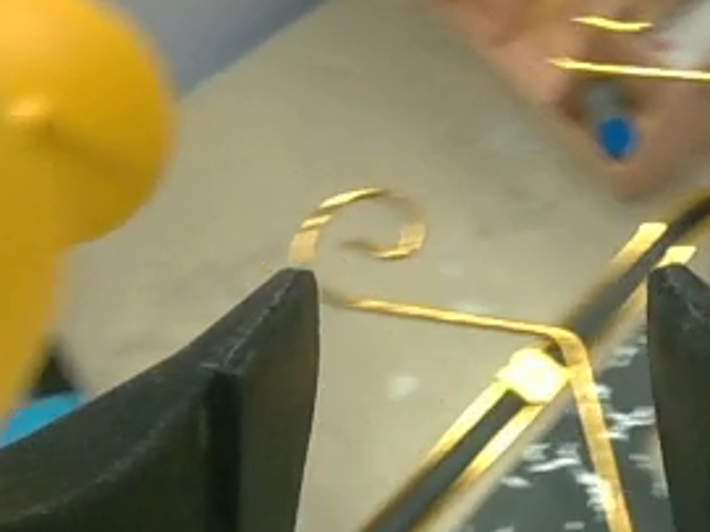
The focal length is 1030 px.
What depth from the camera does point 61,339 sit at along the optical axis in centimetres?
81.2

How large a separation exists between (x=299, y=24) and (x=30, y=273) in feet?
2.529

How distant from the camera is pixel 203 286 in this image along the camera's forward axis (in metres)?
0.797

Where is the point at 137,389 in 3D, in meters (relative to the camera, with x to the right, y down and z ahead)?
(-0.020, 0.011, 0.103)

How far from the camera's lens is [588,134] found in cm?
73.3

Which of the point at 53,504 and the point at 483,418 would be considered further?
the point at 483,418

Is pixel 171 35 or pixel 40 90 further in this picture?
pixel 171 35

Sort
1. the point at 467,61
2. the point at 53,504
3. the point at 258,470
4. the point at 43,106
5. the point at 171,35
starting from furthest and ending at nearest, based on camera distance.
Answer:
the point at 171,35, the point at 467,61, the point at 43,106, the point at 258,470, the point at 53,504

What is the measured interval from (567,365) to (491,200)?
1.264 ft

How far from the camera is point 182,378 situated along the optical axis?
0.104 meters

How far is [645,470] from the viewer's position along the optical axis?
619mm

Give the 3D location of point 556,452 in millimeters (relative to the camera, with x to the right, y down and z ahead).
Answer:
(126, 115, 640)

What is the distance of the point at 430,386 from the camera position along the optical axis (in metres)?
0.705

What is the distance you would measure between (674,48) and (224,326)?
26.80 inches

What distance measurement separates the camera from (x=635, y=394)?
2.106 ft

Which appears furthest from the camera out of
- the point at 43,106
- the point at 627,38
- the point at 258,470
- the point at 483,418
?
the point at 627,38

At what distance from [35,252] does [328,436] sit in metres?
0.560

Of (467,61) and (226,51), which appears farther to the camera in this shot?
(226,51)

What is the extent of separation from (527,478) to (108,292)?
36.2cm

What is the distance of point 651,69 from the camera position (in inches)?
26.21

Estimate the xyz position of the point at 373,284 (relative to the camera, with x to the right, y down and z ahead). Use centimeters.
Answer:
(1.5, 1.2, 75.6)

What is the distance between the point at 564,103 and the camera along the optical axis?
0.743 meters

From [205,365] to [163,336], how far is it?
0.691 metres
